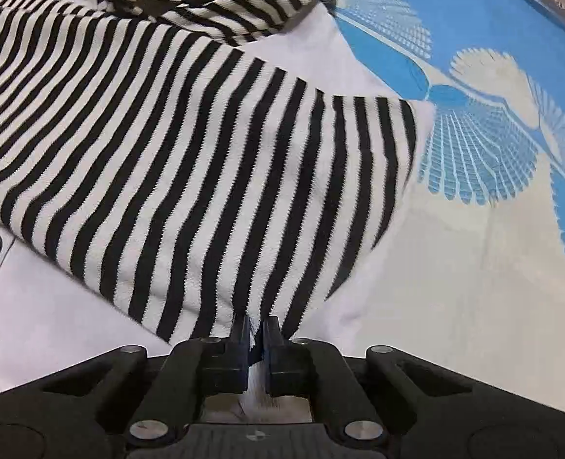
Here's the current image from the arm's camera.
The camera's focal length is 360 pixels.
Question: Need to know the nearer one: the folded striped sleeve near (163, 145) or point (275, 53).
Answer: Closer: the folded striped sleeve near (163, 145)

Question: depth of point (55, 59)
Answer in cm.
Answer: 20.0cm.

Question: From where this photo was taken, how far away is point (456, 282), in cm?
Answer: Point (456, 282) sits about 21.8cm away.

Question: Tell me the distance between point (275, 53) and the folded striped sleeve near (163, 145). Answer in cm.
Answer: ~12.2cm

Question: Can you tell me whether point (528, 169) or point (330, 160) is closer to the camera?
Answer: Point (330, 160) is nearer.

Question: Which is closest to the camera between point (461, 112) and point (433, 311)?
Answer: The nearer one is point (433, 311).

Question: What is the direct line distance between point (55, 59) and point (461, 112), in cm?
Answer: That's roughly 33.7cm.

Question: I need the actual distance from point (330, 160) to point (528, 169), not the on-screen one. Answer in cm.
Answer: About 23.0cm apart.

